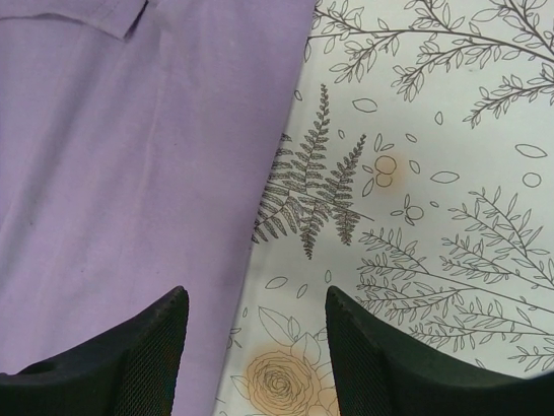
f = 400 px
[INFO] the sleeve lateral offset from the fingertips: 70 mm left
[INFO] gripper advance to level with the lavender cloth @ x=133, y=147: 90 mm
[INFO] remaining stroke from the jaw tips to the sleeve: 127 mm
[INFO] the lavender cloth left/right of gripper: Left
